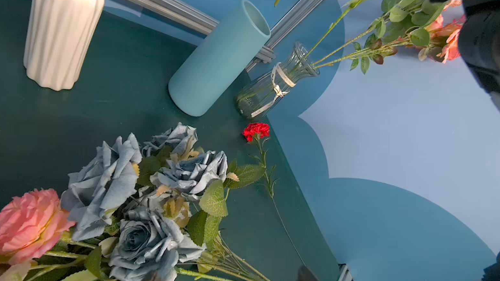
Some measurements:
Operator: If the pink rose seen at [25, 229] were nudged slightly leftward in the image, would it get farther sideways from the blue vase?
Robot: yes
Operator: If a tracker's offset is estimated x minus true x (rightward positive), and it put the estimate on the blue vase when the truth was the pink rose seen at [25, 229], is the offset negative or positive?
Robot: positive
